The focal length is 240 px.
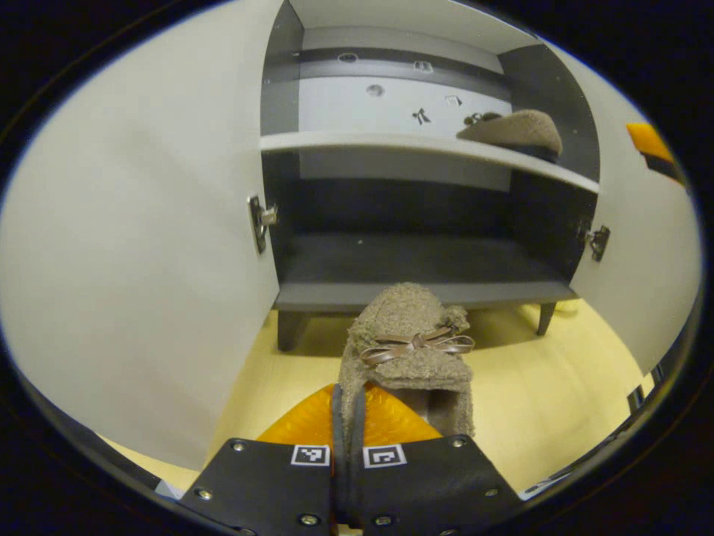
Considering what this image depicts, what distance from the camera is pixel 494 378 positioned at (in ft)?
0.89

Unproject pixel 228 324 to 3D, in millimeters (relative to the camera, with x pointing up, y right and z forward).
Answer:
(-50, -99, 161)

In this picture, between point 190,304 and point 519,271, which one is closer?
point 190,304

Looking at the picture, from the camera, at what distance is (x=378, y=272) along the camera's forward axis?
32.8 centimetres

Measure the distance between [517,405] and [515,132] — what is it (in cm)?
41.6

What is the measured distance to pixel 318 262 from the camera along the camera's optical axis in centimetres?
35.0

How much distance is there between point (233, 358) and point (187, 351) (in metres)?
0.06

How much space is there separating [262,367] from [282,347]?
0.158 ft

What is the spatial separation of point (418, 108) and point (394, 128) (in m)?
0.08

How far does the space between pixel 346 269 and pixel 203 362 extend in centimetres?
23.7

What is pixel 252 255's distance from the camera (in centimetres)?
20.6

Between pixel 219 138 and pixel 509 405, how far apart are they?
1.514ft

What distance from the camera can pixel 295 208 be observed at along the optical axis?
0.45m

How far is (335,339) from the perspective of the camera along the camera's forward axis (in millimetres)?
359

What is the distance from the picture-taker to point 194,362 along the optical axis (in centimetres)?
11.3

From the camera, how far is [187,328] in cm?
11.3

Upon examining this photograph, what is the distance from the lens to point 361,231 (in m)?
0.47

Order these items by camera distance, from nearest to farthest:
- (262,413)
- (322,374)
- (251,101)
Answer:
1. (251,101)
2. (262,413)
3. (322,374)

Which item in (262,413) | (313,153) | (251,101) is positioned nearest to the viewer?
(251,101)

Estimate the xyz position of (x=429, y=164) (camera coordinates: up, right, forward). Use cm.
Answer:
(25.5, 16.2, 46.1)

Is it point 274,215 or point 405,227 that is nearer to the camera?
point 274,215

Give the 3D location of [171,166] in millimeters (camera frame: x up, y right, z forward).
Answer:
(66, -103, 92)
